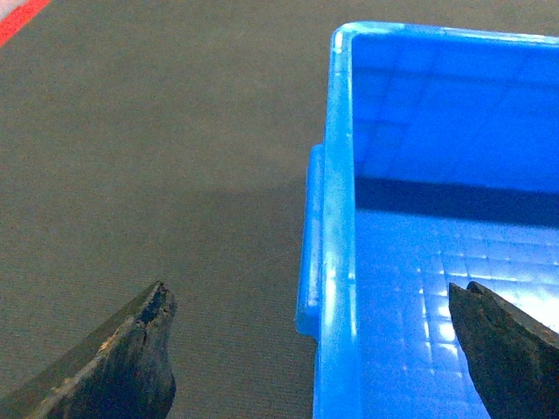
Please report the distance between the fingertips and the small blue bin at (433,181). In millimeters, please. Reply in plain English.
Answer:
Distance is 317 millimeters.
